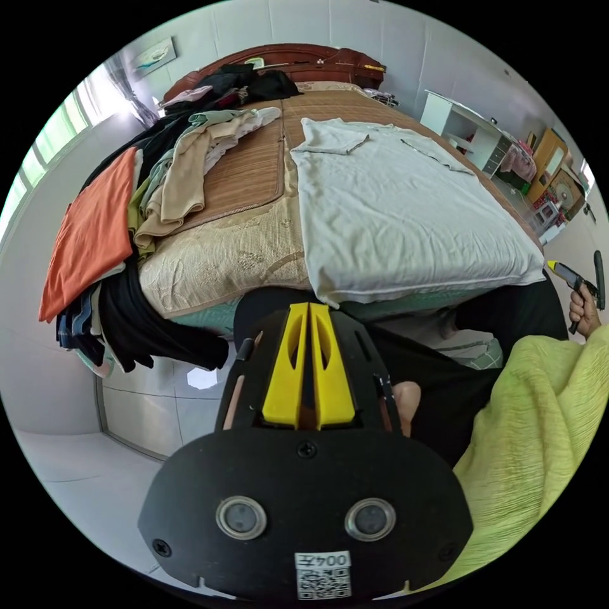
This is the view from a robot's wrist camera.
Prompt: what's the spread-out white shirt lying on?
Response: The white shirt is lying on the bed.

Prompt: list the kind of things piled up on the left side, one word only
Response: Clothes

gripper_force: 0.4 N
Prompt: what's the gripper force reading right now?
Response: The gripper force reads 0.4 N.

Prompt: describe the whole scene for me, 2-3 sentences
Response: A fisheye view of a bedroom, with a white shirt spread out on a bed and a pile of clothes to its left, including an orange one. A black gripper with yellow fingers is in front, and someone in a yellow-green top is holding another yellow-tipped device at the right. A white desk and a fan are in the background on the right.

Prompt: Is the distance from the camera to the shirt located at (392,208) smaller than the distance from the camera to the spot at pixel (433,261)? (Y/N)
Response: N

